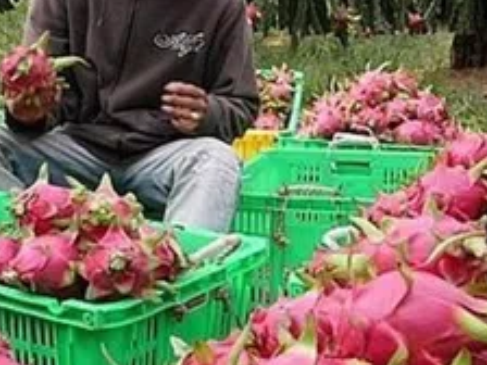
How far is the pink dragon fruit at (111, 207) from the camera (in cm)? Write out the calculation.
Endpoints: (129, 194), (89, 240)
Real span: about 10.6 cm
Span in the image = sqrt((129 - 89)^2 + (240 - 194)^2) = 61 px
Focal length: about 1220 px
Depth = focal length * real span / span in the image = 1220 * 10.6 / 61 = 212.0 cm
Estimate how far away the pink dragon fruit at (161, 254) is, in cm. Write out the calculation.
Endpoints: (147, 222), (171, 280)
Real span: about 10.9 cm
Span in the image = sqrt((171 - 147)^2 + (280 - 222)^2) = 63 px
Depth = focal length * real span / span in the image = 1220 * 10.9 / 63 = 211.1 cm
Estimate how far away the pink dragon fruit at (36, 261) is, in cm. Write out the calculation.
Endpoints: (4, 272), (77, 272)
Real span: about 12.3 cm
Span in the image = 77 - 4 = 73 px
Depth = focal length * real span / span in the image = 1220 * 12.3 / 73 = 205.6 cm
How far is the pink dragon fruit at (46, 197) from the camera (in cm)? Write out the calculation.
Endpoints: (70, 186), (30, 232)
Real span: about 10.6 cm
Span in the image = sqrt((70 - 30)^2 + (232 - 186)^2) = 61 px
Depth = focal length * real span / span in the image = 1220 * 10.6 / 61 = 212.0 cm
